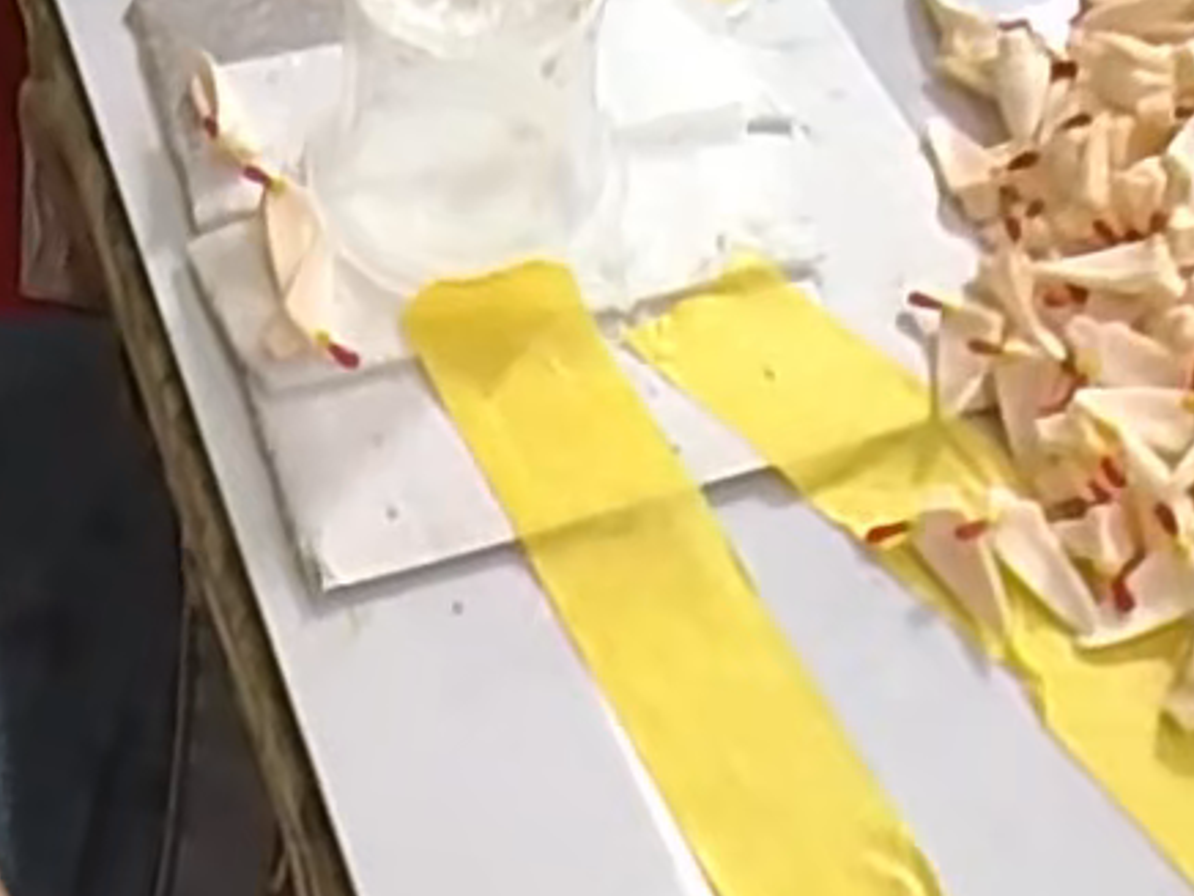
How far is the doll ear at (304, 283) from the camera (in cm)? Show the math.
Opposite edges: (278, 174), (328, 360)
Actual size ≈ 2.2 cm
Apparent size = √((328 − 278)² + (360 − 174)²) = 193 px
Focal length ≈ 1640 px
Depth = focal length × actual size ÷ apparent size = 1640 × 2.2 ÷ 193 = 18.7 cm
